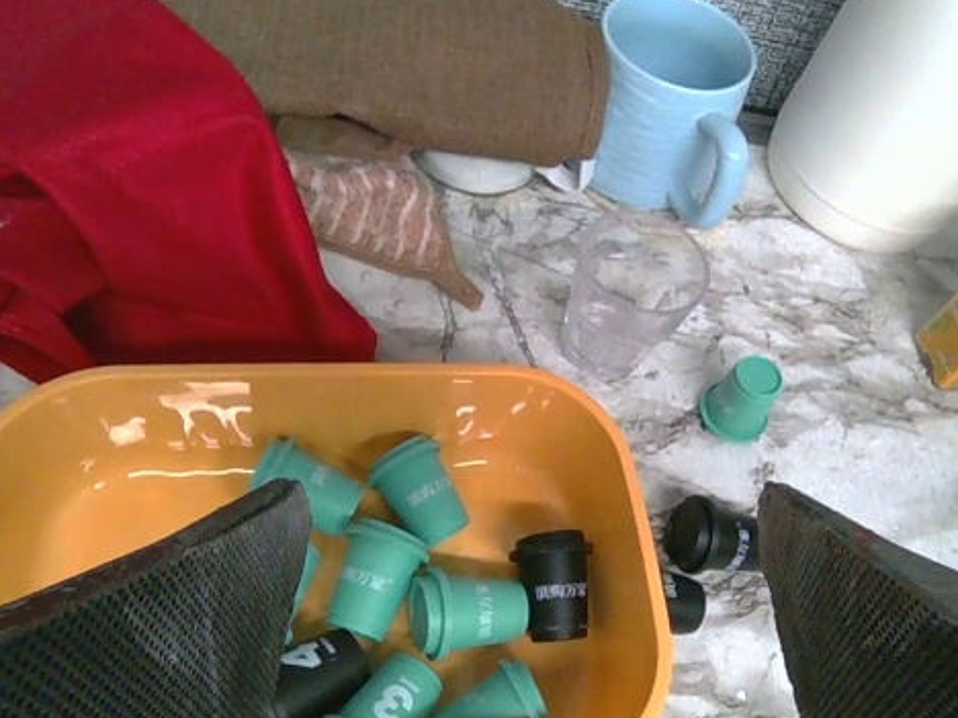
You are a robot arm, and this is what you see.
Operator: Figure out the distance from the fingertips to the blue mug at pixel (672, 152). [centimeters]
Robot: 34.4 centimeters.
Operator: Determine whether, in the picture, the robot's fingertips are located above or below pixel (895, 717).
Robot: Above.
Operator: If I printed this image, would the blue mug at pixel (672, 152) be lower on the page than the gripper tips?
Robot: No.
